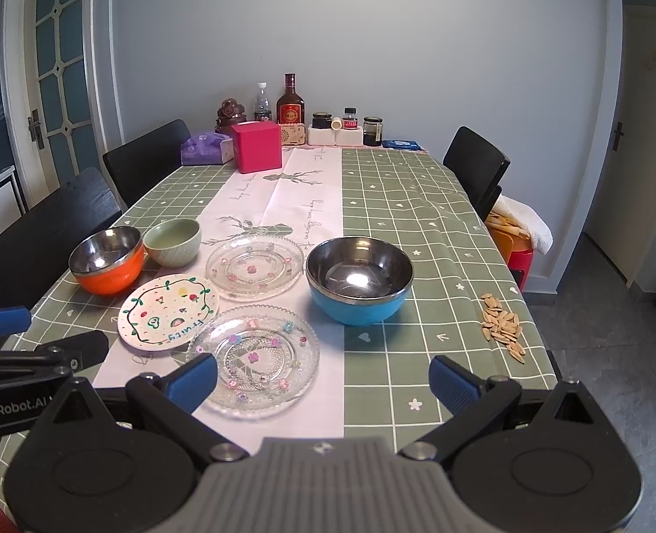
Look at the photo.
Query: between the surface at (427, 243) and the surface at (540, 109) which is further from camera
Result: surface at (540, 109)
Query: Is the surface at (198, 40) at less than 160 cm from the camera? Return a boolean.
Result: True
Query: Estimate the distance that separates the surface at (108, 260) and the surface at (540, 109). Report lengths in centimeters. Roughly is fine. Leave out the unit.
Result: 147
